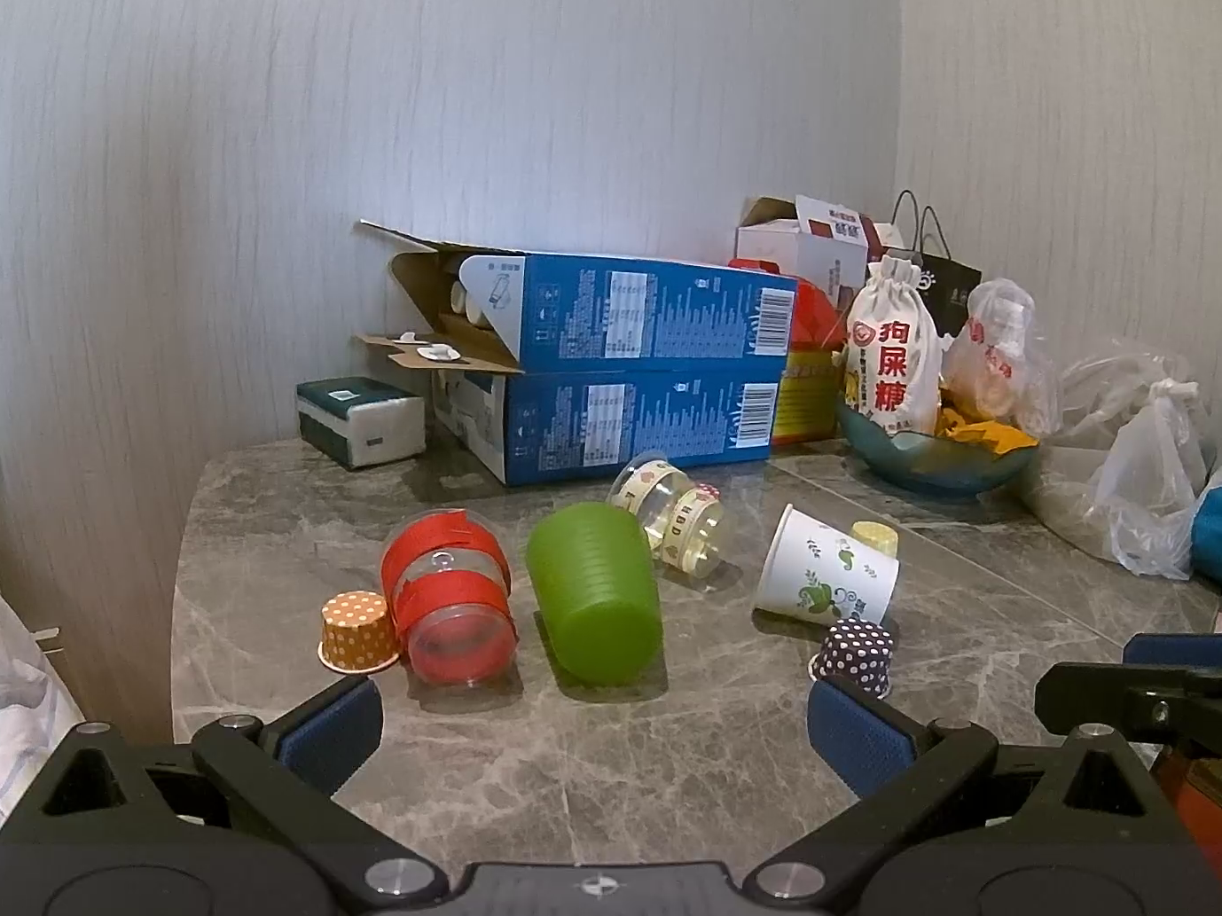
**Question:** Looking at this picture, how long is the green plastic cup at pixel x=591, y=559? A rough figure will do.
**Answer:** 10 cm

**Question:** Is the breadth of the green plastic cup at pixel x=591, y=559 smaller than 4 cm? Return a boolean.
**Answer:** False

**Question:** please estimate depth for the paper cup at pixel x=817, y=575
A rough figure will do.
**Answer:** 37 cm

